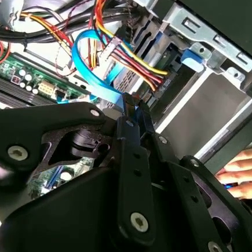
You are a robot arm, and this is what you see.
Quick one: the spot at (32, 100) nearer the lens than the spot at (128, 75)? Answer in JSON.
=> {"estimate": false}
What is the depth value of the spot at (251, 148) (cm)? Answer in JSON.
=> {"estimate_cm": 44.0}
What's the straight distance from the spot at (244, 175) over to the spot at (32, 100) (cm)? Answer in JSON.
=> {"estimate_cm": 38.3}
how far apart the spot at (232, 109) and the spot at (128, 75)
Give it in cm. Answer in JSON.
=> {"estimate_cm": 10.1}
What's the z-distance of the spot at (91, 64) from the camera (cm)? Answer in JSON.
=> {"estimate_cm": 24.9}
